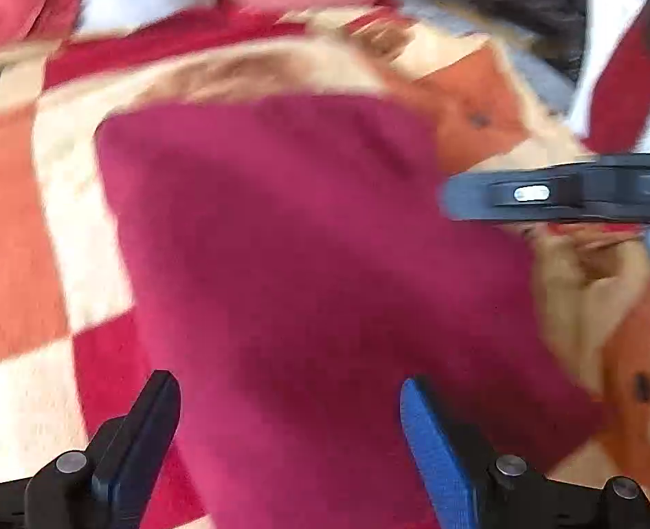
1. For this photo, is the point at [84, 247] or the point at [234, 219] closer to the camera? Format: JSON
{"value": "point at [234, 219]"}
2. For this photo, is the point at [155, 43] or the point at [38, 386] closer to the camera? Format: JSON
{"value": "point at [38, 386]"}
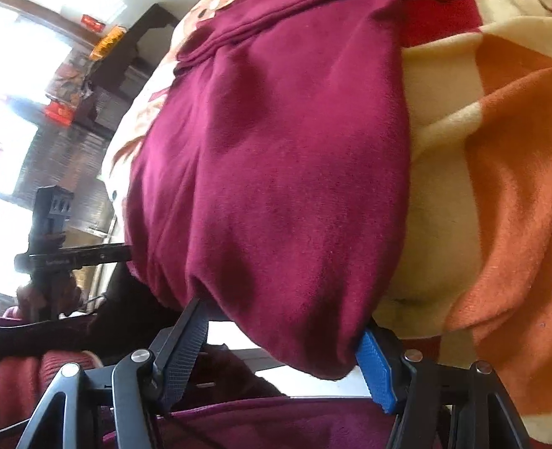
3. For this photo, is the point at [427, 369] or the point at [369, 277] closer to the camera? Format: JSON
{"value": "point at [427, 369]"}
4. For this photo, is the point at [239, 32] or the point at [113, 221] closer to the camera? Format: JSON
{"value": "point at [239, 32]"}
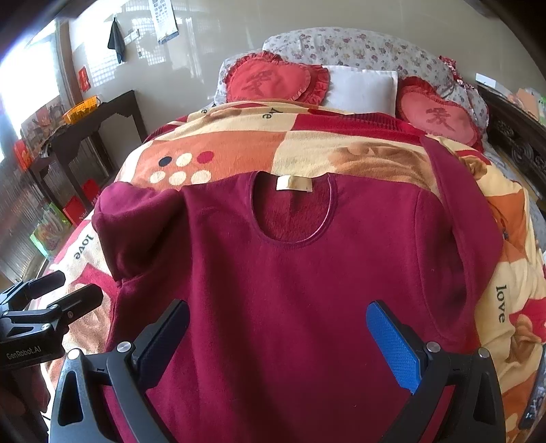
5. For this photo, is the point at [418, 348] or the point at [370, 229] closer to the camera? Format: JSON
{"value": "point at [418, 348]"}
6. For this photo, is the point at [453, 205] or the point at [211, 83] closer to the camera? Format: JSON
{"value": "point at [453, 205]"}
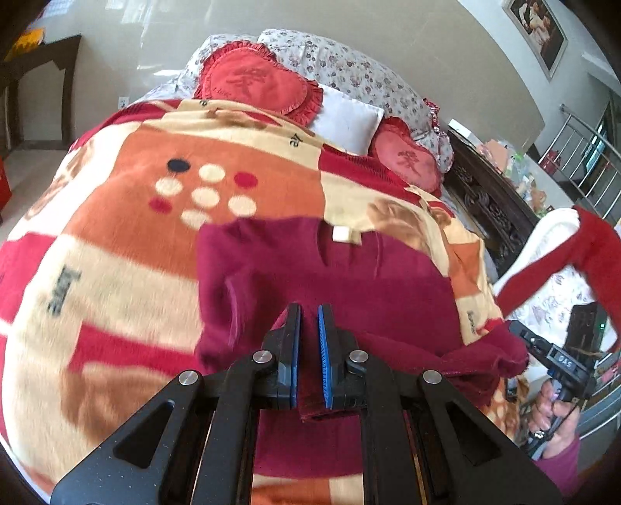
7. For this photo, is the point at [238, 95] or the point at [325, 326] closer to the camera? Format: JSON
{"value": "point at [325, 326]"}
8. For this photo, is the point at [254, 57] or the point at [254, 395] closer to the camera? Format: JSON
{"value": "point at [254, 395]"}
